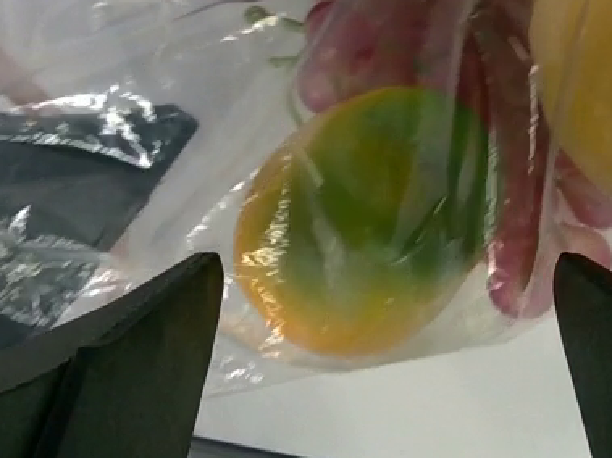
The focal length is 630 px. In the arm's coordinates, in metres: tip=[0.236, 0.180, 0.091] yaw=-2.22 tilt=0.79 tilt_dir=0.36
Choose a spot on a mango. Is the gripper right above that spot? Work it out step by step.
Mango: at (364, 220)
Going straight down, the gripper lands at: (416, 247)
Error right in the picture ≈ -0.012 m
Error up in the picture ≈ 0.006 m
Picture right, in the arm's axes = (cos(yaw), sin(yaw)) = (cos(-2.22), sin(-2.22)) = (-0.605, -0.797)
Picture up, in the arm's axes = (-sin(yaw), cos(yaw)) = (0.797, -0.605)
Move = error right × picture right + error up × picture up = -0.012 × (-0.605, -0.797) + 0.006 × (0.797, -0.605) = (0.012, 0.006) m
Goal = tip + move = (0.236, 0.180) + (0.012, 0.006) = (0.248, 0.186) m
Length of the move = √(0.012² + 0.006²) = 0.013 m
Lined up (within 0.02 m)? 0.013 < 0.02, so yes
